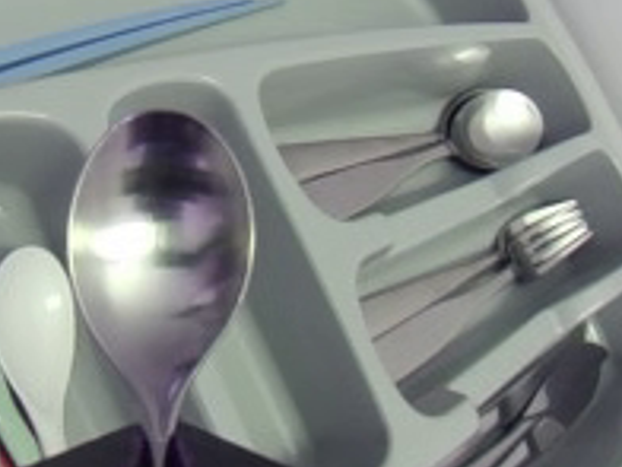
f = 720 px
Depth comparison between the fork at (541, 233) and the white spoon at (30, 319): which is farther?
the fork
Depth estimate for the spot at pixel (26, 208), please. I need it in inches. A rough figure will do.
7 inches
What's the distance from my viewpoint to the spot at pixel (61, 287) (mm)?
184 millimetres
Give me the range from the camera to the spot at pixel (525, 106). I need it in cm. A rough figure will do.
37 centimetres
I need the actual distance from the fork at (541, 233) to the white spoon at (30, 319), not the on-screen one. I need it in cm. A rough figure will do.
26 centimetres
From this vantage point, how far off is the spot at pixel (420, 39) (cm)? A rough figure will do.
28 centimetres
